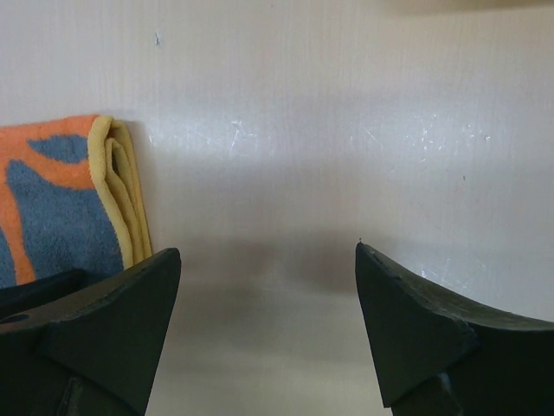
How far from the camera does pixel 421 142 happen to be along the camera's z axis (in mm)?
182

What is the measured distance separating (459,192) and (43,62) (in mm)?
254

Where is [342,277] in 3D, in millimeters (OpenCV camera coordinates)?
(40, 41, 194)

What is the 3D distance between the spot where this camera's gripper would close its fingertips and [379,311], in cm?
5.6

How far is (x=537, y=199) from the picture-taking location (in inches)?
6.82

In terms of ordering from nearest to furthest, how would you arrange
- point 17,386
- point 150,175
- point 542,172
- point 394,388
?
point 17,386
point 394,388
point 542,172
point 150,175

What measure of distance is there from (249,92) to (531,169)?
0.498 ft

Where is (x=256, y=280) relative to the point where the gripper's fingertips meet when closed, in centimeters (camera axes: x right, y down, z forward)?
(-0.3, 2.5, 5.5)

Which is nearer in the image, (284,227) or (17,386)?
(17,386)

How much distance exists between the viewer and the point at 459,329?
6.5 cm

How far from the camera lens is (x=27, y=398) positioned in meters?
0.07

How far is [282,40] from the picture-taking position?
19.1 centimetres

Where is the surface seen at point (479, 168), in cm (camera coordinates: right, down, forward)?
(10.8, -1.8, 17.8)

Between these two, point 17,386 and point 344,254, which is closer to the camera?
point 17,386

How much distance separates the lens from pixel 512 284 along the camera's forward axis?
0.586 feet

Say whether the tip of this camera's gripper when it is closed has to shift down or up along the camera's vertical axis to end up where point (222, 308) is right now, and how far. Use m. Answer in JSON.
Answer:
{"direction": "down", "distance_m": 0.044}

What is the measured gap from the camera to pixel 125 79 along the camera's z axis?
0.21 meters

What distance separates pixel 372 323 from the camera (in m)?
0.12

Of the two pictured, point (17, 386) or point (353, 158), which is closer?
point (17, 386)

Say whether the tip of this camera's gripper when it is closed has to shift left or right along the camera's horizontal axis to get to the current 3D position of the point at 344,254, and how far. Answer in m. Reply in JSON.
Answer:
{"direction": "right", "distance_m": 0.046}

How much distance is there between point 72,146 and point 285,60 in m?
0.12

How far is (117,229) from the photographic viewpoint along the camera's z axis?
191 mm

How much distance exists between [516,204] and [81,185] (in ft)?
0.76

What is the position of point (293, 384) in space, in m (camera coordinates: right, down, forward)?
(0.014, 0.108, 0.207)

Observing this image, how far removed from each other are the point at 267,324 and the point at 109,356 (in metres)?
0.13

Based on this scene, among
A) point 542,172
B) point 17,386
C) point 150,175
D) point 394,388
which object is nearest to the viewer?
point 17,386
